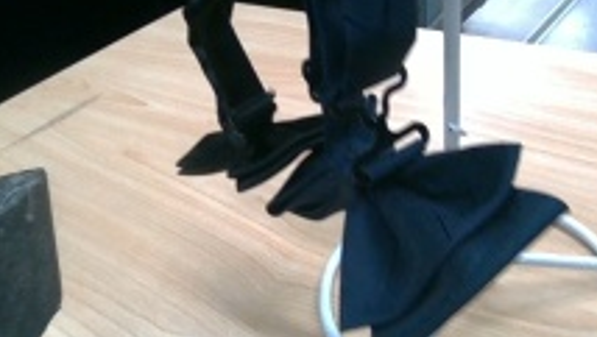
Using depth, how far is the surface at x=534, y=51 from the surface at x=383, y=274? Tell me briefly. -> Best guess: 37 centimetres.
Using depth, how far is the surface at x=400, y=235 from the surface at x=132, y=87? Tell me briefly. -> Best guess: 40 centimetres.
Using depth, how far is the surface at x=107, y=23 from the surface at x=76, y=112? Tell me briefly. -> Best guess: 91 centimetres.
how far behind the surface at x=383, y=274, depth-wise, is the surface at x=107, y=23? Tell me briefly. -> Roughly 117 centimetres.
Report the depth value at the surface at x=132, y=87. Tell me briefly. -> The surface at x=132, y=87 sits about 49 centimetres away.
